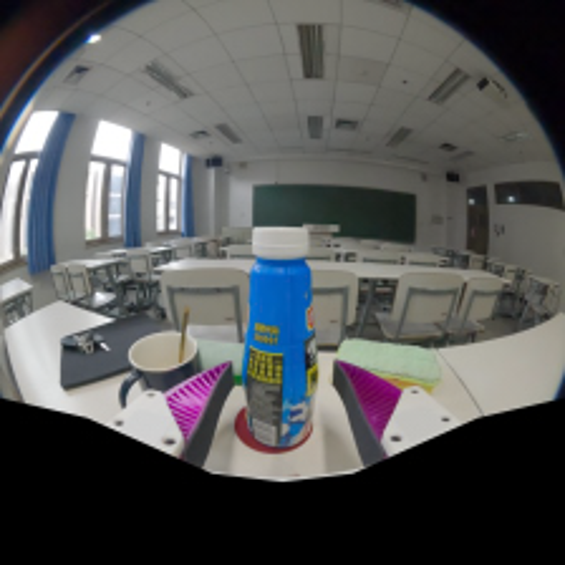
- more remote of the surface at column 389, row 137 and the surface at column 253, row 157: the surface at column 253, row 157
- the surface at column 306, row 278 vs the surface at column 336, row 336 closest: the surface at column 306, row 278
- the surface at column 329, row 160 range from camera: 5.29 m
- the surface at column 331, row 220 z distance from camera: 5.53 m
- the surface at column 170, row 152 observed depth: 4.22 m
